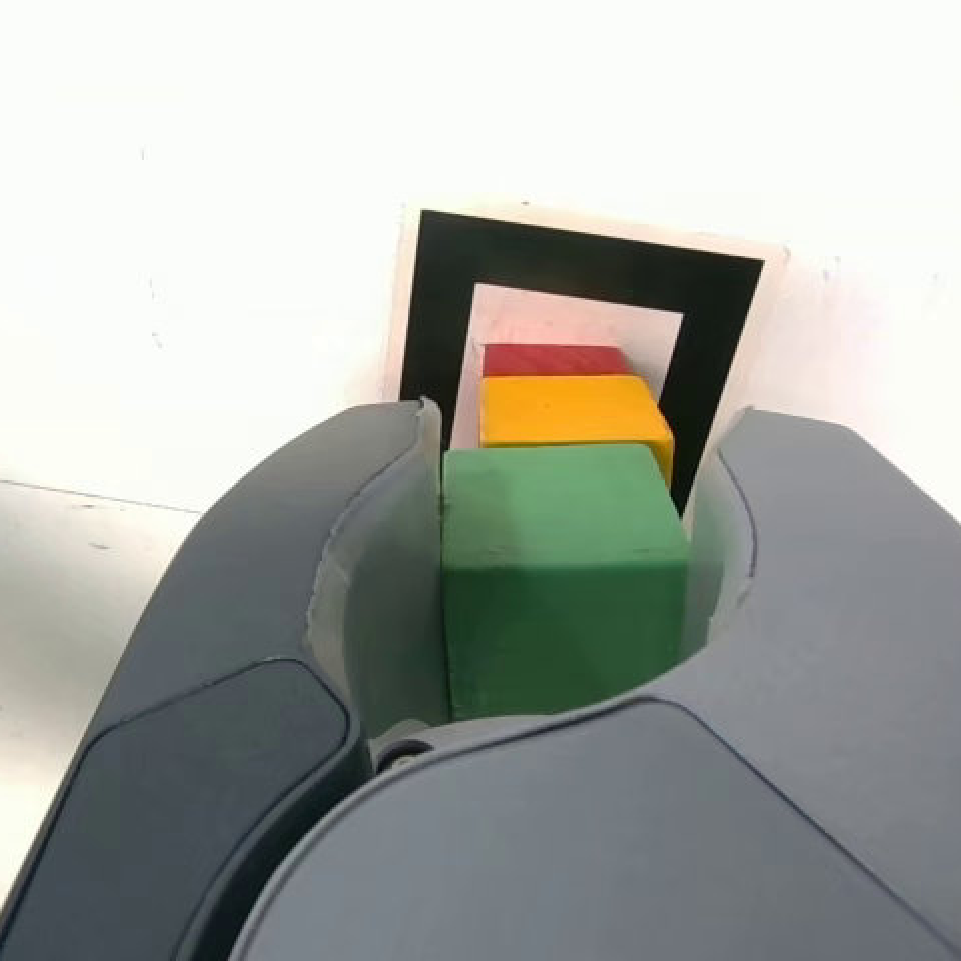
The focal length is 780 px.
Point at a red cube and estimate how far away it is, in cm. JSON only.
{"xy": [551, 361], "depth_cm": 22.8}
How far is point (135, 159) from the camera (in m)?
0.218
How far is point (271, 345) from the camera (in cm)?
24.0
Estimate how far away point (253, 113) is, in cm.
21.0
